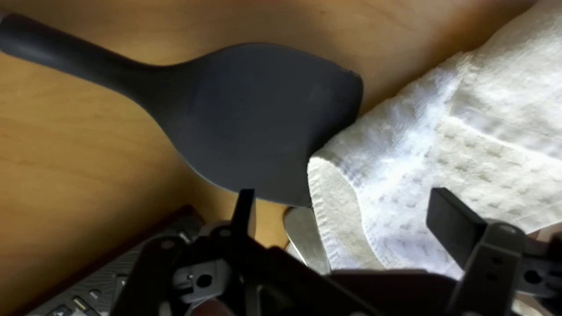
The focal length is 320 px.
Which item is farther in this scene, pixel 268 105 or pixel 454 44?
pixel 454 44

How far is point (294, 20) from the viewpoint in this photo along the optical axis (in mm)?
184

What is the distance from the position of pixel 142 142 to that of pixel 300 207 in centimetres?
10.7

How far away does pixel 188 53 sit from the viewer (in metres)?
0.174

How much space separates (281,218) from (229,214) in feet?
0.118

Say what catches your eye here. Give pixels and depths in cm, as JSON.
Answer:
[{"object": "dark spatula", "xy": [258, 118], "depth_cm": 16.9}, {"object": "partly hidden metal strip", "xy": [306, 232], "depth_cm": 22.3}]

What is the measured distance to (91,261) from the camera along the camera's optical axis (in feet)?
0.636

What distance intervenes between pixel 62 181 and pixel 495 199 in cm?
28.8

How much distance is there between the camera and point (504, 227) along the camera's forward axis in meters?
0.117

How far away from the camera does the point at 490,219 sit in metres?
0.245

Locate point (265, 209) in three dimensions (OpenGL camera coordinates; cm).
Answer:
(-1.2, -3.3, -21.5)

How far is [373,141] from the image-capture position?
18.2cm

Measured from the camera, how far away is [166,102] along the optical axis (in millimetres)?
142

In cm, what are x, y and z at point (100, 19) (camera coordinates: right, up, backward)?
(-9.0, 7.0, -16.0)

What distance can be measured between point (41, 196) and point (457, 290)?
0.200 m

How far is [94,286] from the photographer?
0.172 metres

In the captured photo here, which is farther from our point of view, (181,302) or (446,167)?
(446,167)

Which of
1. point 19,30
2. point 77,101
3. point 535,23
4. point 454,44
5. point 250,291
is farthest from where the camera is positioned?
point 454,44
